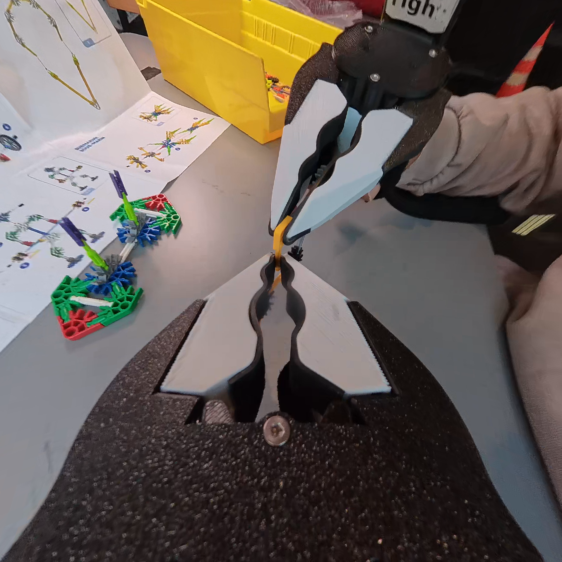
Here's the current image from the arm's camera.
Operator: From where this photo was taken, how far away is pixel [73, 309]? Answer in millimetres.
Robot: 189 millimeters
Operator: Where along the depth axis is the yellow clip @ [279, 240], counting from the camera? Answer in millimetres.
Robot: 129 millimeters
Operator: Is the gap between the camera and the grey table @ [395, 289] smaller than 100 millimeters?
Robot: no
